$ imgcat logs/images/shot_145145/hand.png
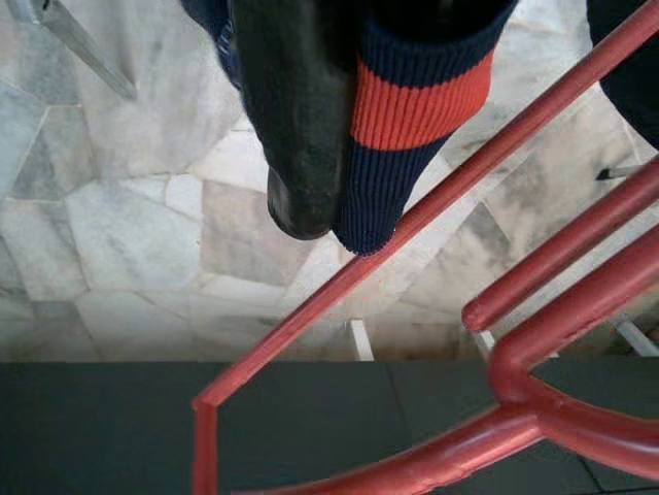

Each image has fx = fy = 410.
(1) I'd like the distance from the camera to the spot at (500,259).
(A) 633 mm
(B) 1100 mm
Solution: (B) 1100 mm
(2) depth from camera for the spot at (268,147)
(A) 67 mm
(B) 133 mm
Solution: (A) 67 mm
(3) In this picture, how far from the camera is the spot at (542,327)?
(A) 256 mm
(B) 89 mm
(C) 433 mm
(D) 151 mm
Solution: (B) 89 mm
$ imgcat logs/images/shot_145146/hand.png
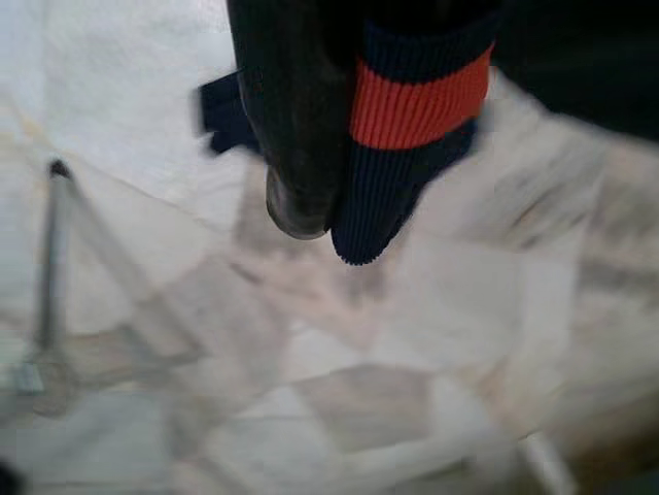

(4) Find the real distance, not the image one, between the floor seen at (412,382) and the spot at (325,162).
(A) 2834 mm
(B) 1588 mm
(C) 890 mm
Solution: (C) 890 mm
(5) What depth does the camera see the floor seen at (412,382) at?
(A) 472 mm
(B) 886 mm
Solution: (B) 886 mm
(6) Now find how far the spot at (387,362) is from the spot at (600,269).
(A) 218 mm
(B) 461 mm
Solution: (B) 461 mm
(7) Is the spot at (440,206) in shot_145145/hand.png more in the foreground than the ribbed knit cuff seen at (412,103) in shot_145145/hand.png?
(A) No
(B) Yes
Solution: (A) No
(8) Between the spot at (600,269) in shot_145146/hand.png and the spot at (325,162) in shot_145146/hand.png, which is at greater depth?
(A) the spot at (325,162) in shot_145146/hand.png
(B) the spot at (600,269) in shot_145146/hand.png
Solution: (B) the spot at (600,269) in shot_145146/hand.png
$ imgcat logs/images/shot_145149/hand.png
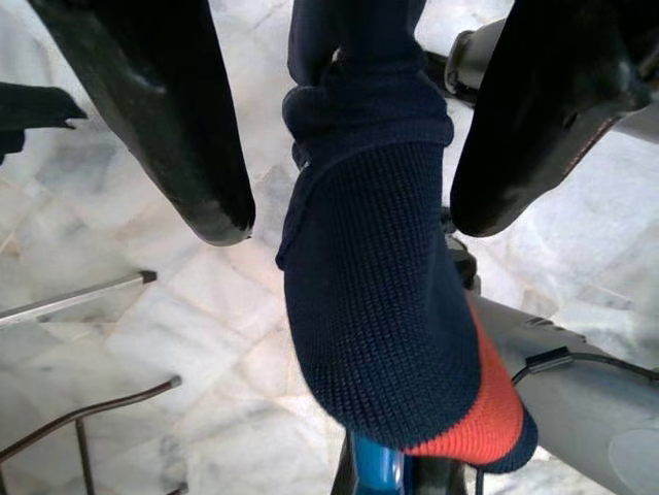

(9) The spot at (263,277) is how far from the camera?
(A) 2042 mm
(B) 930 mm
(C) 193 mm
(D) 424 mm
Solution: (B) 930 mm
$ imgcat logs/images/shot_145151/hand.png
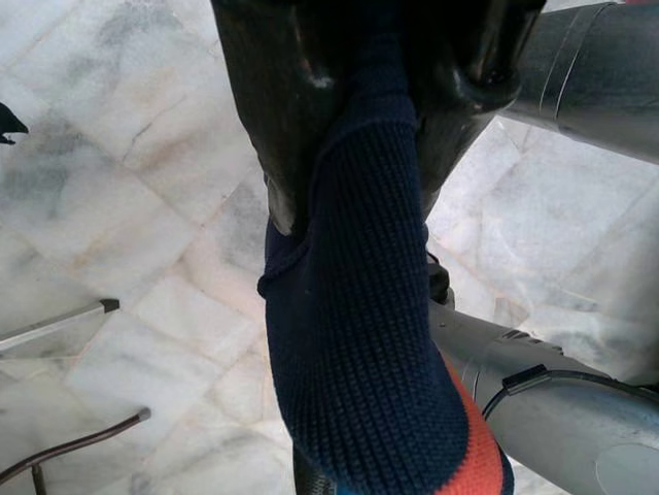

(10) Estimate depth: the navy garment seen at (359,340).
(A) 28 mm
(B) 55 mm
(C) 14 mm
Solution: (B) 55 mm
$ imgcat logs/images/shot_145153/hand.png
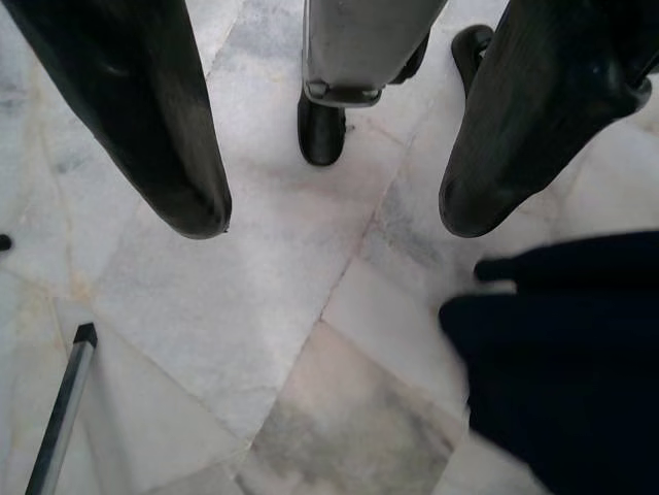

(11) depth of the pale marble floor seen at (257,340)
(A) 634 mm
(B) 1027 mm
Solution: (A) 634 mm
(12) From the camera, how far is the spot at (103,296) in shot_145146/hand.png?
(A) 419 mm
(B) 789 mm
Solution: (B) 789 mm
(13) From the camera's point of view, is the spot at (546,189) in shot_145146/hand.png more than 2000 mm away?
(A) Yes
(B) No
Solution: (B) No
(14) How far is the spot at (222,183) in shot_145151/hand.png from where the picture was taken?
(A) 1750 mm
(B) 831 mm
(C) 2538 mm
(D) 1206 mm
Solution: (B) 831 mm
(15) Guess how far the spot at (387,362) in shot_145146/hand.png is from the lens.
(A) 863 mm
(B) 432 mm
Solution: (A) 863 mm
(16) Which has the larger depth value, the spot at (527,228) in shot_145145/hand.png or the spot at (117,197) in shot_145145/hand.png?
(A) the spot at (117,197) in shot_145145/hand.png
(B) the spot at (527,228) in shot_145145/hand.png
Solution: (B) the spot at (527,228) in shot_145145/hand.png
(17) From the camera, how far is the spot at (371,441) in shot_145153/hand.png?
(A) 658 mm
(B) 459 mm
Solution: (A) 658 mm
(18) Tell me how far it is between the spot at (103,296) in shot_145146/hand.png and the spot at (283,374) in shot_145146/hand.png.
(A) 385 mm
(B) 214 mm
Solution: (A) 385 mm
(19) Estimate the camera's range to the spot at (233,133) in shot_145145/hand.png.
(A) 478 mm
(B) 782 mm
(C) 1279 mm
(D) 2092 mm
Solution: (B) 782 mm
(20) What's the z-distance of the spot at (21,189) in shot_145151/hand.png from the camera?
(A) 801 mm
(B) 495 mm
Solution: (A) 801 mm
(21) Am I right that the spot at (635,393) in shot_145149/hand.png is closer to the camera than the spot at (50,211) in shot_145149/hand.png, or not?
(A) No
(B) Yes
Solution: (B) Yes
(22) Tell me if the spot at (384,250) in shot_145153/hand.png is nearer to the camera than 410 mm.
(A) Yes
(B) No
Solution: (B) No
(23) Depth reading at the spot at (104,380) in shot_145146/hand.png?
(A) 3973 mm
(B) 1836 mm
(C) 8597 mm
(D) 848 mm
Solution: (D) 848 mm
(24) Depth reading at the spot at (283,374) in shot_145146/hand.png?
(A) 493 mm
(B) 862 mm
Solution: (B) 862 mm
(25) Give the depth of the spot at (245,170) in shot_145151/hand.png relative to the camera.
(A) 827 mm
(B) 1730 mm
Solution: (A) 827 mm
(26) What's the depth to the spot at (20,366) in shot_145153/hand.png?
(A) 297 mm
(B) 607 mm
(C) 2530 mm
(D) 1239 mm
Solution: (B) 607 mm
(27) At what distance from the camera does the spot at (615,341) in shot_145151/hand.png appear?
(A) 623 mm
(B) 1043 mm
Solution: (B) 1043 mm
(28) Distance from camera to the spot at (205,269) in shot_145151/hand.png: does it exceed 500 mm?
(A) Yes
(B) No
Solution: (A) Yes
